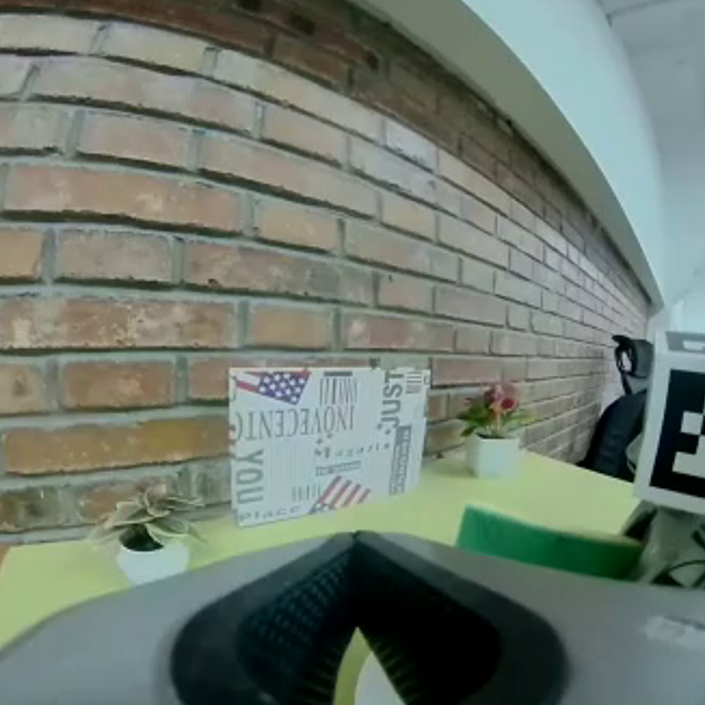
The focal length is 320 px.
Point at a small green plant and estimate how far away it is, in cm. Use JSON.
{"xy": [491, 416], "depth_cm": 47.0}
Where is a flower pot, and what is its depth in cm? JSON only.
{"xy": [165, 561], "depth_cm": 21.7}
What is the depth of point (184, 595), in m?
0.067
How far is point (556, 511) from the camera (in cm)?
37.7
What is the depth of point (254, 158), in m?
0.311
